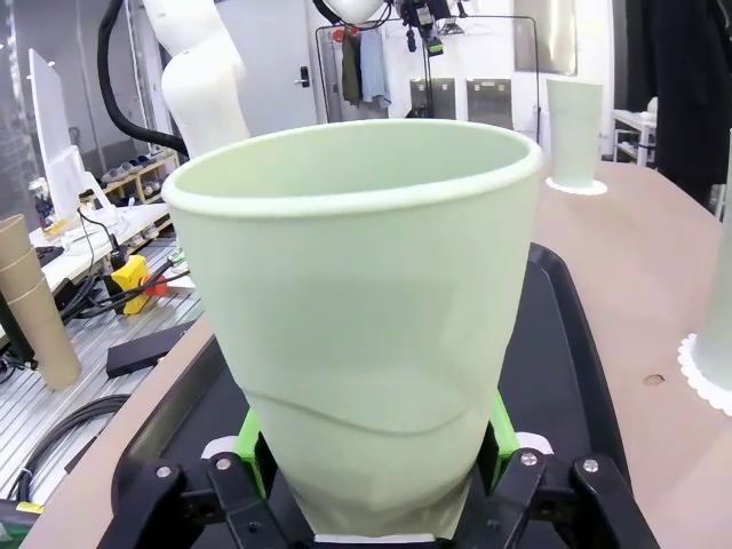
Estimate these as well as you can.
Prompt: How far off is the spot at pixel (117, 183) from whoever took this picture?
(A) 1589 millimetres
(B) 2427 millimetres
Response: (B)

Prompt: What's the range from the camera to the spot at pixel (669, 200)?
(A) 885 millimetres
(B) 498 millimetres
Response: (B)

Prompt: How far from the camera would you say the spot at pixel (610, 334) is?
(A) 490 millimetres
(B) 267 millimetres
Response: (B)

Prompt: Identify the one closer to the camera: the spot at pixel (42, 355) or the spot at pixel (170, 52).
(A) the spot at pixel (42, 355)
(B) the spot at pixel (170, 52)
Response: (A)

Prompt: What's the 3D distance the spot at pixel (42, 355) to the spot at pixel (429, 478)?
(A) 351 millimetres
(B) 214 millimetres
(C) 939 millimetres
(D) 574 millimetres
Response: (D)

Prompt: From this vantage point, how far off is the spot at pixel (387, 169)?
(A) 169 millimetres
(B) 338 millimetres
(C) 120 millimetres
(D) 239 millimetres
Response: (C)

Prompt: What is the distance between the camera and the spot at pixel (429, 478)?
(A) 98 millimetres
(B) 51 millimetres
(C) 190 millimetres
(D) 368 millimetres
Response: (A)

